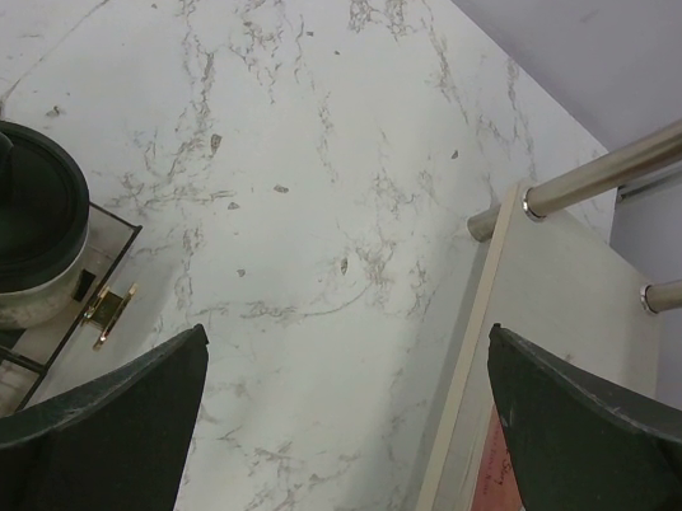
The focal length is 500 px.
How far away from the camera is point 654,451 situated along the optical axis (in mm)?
66

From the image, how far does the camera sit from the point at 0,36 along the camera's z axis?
0.308m

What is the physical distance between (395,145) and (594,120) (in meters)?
0.313

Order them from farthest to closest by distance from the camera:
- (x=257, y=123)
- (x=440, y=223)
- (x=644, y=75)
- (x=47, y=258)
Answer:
1. (x=644, y=75)
2. (x=440, y=223)
3. (x=257, y=123)
4. (x=47, y=258)

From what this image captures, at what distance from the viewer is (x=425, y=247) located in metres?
0.424

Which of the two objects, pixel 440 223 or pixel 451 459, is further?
pixel 440 223

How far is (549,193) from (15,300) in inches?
13.82

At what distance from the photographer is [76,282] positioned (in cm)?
26.0

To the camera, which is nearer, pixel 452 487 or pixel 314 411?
pixel 452 487

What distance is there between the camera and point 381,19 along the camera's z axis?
0.476 metres

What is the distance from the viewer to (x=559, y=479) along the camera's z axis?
9.7 centimetres

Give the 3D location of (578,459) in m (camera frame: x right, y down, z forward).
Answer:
(0.044, 0.038, 0.089)

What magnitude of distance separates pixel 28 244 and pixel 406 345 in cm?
27.2

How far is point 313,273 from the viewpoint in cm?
36.5

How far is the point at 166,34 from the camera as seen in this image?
0.362 m

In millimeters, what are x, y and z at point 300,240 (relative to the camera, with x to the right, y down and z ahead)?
(-29, -10, 367)

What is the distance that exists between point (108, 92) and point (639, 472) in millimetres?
354

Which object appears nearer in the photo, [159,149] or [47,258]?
[47,258]

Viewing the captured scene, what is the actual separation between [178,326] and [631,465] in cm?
27.8

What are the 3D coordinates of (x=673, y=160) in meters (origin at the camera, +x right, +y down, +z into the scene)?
(0.213, -0.061, 0.312)

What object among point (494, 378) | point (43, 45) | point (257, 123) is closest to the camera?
point (494, 378)

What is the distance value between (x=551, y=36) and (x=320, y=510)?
0.523 m

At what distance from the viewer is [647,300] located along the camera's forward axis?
44.5cm
